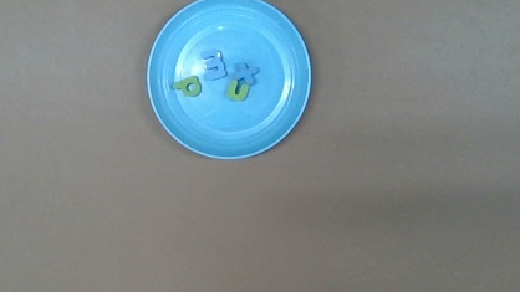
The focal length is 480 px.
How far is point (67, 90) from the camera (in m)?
0.624
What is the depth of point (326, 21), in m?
0.598
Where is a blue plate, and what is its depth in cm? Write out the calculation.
Location: (228, 66)
Edge pixels: (147, 76), (310, 76)
Span in the image = 310 − 147 = 163 px
True span ≈ 20.0 cm
Depth = focal length × true span / span in the image = 480 × 20.0 / 163 = 58.9 cm
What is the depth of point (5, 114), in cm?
63.2
